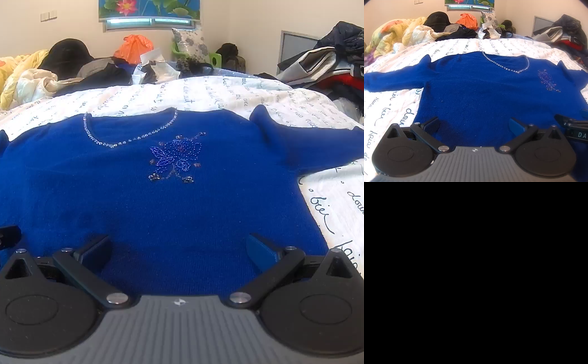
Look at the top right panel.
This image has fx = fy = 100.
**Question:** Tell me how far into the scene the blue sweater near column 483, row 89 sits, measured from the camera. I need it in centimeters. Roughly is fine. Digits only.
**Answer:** 19

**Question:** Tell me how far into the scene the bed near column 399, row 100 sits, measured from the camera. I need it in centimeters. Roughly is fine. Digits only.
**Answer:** 17

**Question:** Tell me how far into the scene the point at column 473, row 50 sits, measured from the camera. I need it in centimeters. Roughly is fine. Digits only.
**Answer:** 39

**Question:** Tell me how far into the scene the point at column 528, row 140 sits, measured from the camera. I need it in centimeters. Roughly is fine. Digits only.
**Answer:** 7

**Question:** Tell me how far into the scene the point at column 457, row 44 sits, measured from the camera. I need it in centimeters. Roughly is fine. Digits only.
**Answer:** 48

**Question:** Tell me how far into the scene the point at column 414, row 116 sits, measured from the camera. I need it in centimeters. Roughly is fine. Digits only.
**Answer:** 15

